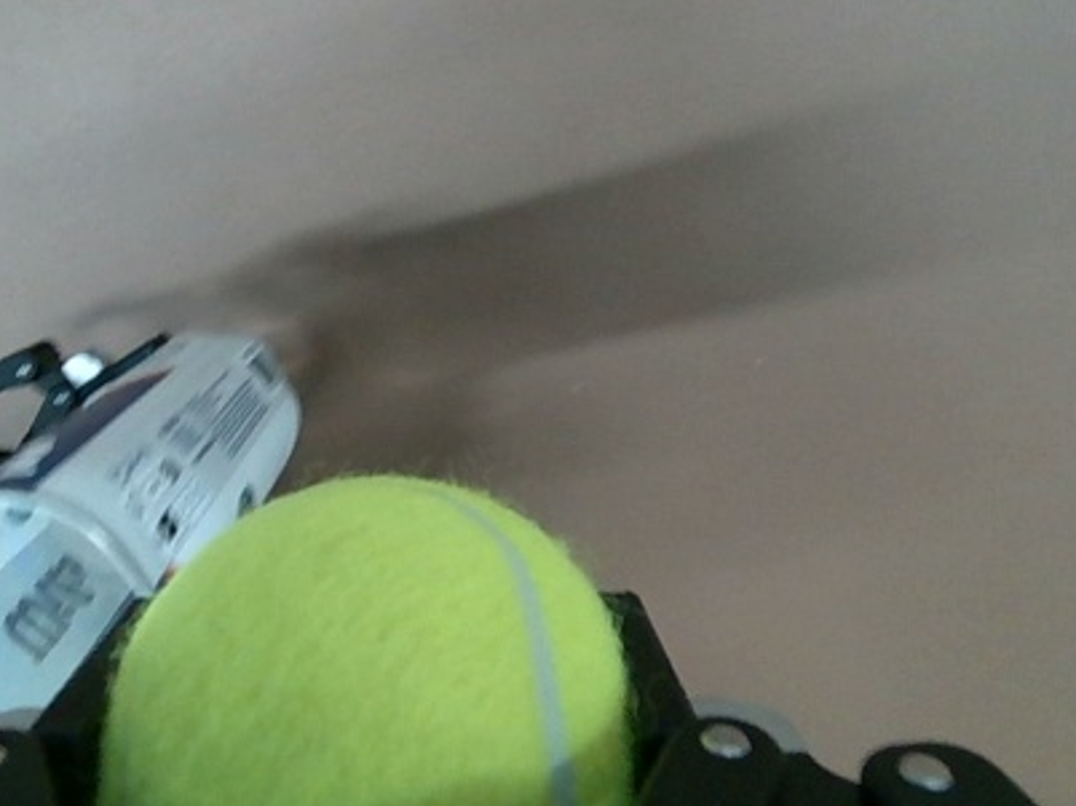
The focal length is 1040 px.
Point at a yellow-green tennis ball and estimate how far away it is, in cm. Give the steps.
Pixel: (368, 700)
Edge pixels: (113, 685), (624, 685)
Span in the image = 624 - 113 = 511 px
Actual span ≈ 5.8 cm
Depth = focal length * actual span / span in the image = 1040 * 5.8 / 511 = 11.8 cm
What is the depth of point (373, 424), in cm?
54.8
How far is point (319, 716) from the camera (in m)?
0.11
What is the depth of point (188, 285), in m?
0.55
